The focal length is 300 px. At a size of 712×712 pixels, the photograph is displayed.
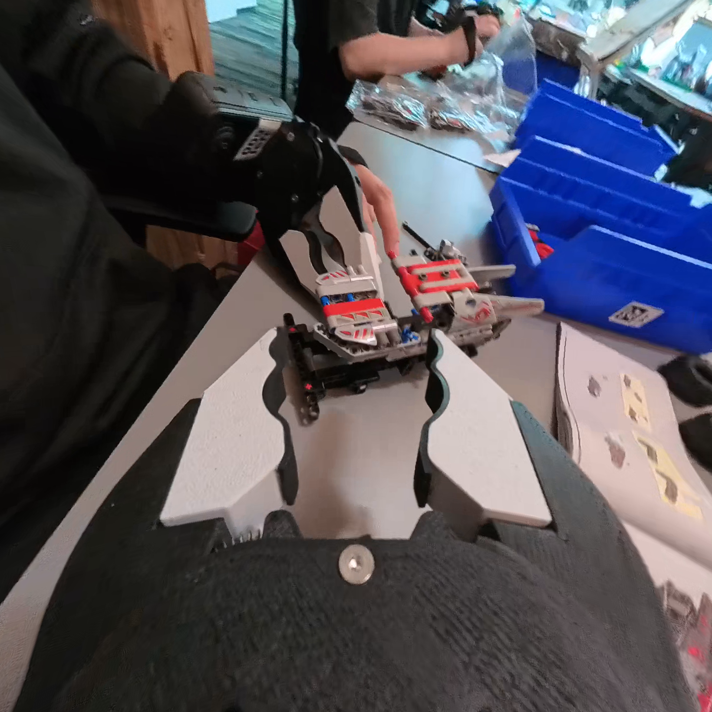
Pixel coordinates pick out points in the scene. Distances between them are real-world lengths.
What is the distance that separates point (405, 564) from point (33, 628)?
0.592 feet

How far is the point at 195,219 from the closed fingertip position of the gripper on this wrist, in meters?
0.303

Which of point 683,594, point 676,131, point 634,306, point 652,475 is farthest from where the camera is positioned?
point 676,131

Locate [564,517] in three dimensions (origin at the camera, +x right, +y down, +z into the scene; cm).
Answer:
(4.2, 3.3, 6.0)

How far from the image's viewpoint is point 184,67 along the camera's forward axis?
1.819ft

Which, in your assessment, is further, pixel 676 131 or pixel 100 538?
pixel 676 131

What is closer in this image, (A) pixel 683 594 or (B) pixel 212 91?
(B) pixel 212 91

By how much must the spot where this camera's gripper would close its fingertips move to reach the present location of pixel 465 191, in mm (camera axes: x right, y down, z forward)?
(180, -254, 335)

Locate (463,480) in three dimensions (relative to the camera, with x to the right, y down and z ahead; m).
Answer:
(0.024, 0.028, 0.067)

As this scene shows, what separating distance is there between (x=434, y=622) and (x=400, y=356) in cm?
15.4

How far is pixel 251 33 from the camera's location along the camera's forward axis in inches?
130.11

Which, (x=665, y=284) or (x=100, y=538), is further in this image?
(x=665, y=284)

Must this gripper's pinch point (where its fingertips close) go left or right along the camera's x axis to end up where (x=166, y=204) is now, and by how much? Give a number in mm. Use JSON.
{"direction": "left", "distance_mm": 216}

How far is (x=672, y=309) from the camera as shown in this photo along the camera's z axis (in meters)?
0.317

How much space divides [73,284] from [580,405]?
40.6cm

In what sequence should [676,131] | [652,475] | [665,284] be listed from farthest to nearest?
[676,131], [665,284], [652,475]

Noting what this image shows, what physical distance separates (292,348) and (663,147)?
0.887 metres

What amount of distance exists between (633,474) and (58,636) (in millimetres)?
312

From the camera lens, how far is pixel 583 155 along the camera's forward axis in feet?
1.259

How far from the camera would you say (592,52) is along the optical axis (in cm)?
86.3

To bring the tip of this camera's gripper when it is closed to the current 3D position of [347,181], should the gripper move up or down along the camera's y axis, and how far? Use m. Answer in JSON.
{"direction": "up", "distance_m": 0.111}

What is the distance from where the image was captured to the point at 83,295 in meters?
0.201

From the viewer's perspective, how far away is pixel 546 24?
1.002 metres

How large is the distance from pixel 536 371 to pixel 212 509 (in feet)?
1.004

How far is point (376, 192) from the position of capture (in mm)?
249

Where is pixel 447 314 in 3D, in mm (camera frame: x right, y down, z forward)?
(57, -26, 186)

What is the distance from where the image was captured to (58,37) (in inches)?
9.39
